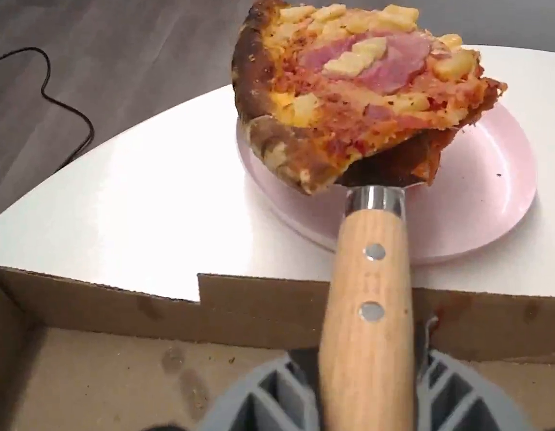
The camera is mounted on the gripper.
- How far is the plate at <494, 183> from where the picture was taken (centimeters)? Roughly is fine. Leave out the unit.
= 28
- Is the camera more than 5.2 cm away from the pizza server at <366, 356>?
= Yes
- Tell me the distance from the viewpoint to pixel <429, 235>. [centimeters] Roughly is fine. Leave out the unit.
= 25
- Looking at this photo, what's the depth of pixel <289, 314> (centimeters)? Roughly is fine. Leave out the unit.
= 20
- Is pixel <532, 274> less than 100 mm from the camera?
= No
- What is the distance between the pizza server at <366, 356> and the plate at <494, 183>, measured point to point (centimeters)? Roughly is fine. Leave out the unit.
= 22
